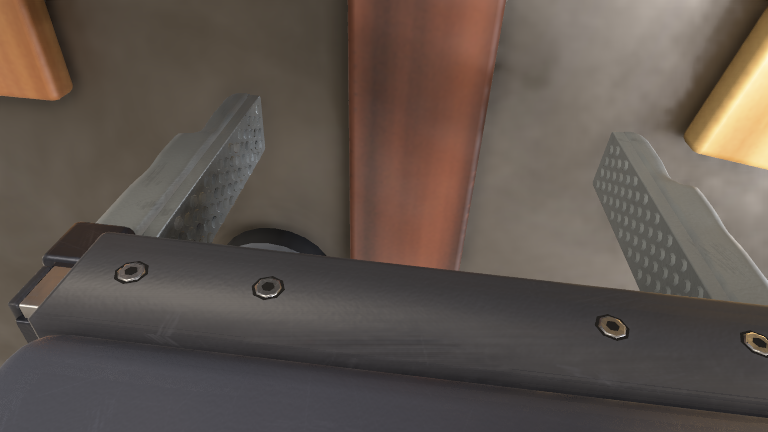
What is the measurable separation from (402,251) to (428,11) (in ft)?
0.331

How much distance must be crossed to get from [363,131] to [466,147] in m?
0.039

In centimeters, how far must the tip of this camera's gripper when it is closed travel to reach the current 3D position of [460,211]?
4.9

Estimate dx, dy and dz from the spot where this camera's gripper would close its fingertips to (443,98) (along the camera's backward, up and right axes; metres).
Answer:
(-0.011, 0.016, 0.006)

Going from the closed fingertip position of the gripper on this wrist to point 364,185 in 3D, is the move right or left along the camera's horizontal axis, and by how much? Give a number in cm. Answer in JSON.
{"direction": "left", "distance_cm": 2.3}

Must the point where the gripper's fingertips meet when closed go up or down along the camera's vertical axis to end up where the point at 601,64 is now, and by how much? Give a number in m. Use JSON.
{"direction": "up", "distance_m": 0.028}

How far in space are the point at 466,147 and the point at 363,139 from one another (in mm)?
38

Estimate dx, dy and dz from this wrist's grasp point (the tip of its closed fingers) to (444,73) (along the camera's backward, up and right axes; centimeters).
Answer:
(-0.6, 2.3, 0.5)

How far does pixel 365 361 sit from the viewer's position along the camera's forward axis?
6.4 cm

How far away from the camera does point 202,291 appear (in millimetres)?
72

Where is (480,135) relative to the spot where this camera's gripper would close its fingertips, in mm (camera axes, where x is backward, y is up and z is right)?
(-19, 5, 20)

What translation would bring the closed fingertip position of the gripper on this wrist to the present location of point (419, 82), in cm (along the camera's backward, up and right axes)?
(-0.8, 2.1, -0.3)

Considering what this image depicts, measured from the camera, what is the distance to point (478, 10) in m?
0.154

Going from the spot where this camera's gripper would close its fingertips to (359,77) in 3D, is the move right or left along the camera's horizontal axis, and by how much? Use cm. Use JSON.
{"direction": "left", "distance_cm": 2.4}

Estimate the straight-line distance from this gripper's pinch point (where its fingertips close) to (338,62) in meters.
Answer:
0.049

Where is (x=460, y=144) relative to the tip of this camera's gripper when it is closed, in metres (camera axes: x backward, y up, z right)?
(-0.021, 0.002, 0.013)

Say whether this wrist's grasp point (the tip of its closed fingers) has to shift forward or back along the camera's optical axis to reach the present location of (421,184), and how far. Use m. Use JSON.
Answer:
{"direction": "forward", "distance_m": 0.033}

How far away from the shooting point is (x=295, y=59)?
18.2 cm

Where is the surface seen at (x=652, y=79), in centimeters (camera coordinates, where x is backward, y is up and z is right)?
(-17.5, 4.8, 9.5)

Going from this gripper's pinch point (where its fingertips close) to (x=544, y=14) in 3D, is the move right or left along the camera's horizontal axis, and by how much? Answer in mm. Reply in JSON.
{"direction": "right", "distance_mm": 39}
